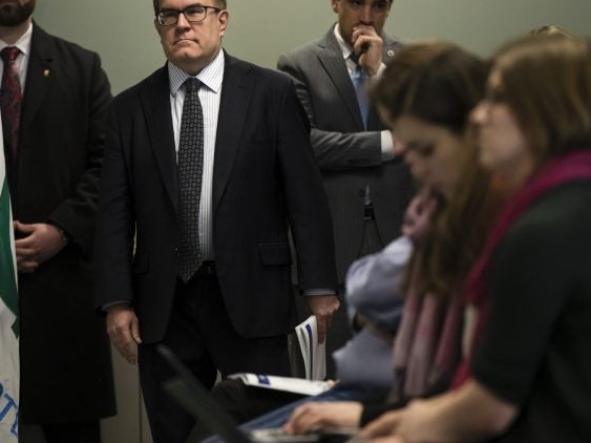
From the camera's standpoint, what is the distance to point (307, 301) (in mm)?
7107

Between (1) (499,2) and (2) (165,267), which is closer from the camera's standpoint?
(2) (165,267)

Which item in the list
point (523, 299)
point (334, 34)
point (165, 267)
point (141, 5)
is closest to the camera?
point (523, 299)

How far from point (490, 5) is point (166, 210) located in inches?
163

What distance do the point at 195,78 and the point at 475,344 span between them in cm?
378

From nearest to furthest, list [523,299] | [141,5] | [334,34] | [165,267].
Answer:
[523,299], [165,267], [334,34], [141,5]

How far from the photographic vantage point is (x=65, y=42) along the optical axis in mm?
8405

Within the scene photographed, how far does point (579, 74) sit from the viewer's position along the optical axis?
3.22m

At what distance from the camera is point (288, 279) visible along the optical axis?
702cm

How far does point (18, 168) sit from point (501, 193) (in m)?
4.49

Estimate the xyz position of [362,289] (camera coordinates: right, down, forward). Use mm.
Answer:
(117, 118, 4435)

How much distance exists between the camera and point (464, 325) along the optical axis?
370cm

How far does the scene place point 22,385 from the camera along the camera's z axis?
785 centimetres

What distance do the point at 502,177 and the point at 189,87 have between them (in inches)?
141

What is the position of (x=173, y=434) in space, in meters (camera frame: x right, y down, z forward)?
(-0.33, 0.57, 6.85)

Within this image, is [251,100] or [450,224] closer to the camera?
[450,224]

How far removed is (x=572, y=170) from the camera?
3.15 metres

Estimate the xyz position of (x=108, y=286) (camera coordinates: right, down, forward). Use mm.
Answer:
(-512, 177, 6959)

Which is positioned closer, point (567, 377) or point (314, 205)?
point (567, 377)

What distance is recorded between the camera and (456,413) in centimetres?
327

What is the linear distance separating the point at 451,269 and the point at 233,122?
338 cm

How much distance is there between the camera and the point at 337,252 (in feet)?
25.6

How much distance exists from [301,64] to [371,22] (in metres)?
0.28
